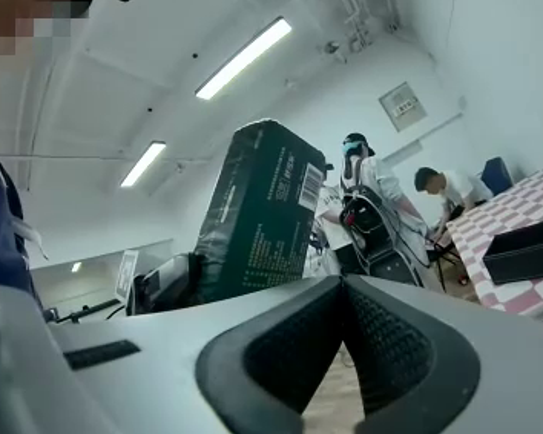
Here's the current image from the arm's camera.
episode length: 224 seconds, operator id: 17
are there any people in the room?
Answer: yes, a few
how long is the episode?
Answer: the episode is 224 seconds long.
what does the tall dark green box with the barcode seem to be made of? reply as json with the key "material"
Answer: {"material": "cardboard"}
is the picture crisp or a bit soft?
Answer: a bit soft and grainy
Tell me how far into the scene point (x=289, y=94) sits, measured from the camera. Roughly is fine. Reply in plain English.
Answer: Roughly 3.3 meters.
